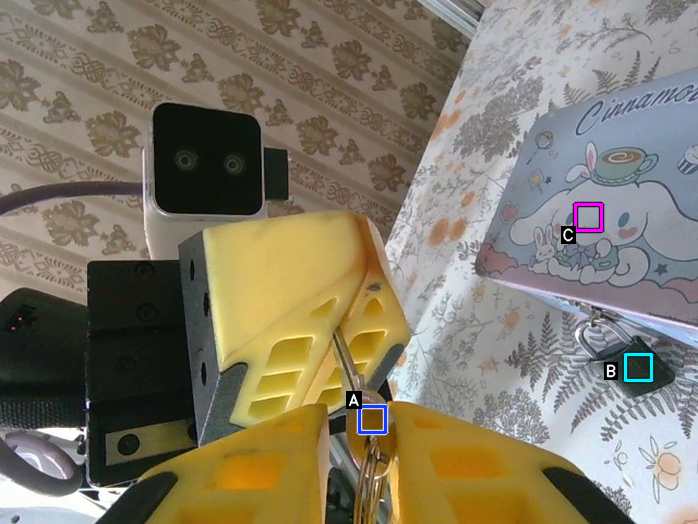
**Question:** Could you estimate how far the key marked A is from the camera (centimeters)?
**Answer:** 8.3 centimeters or so.

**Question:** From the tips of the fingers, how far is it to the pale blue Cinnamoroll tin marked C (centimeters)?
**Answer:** 20.1 centimeters in a straight line.

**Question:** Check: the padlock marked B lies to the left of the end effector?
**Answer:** No

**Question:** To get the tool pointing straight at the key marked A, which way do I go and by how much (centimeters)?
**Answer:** Adjust 0.3 centimeters right and 0.8 centimeters up.

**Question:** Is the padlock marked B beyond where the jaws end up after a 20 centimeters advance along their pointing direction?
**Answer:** No

